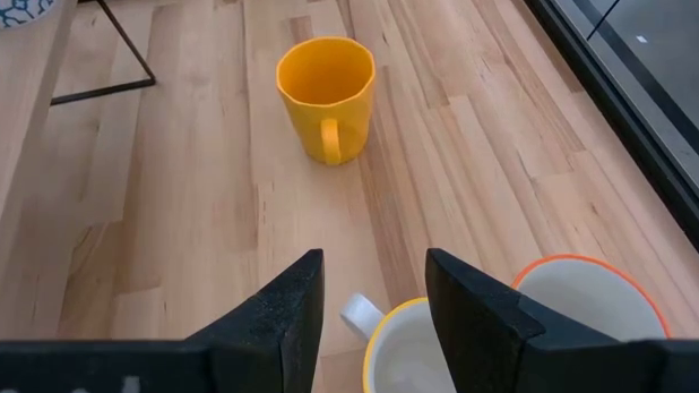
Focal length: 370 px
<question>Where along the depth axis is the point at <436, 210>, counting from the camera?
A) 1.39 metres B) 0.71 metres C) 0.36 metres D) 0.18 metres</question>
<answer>C)</answer>
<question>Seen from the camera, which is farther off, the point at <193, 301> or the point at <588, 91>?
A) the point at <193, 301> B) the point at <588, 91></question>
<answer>B)</answer>
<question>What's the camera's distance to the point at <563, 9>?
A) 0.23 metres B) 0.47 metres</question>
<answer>B)</answer>
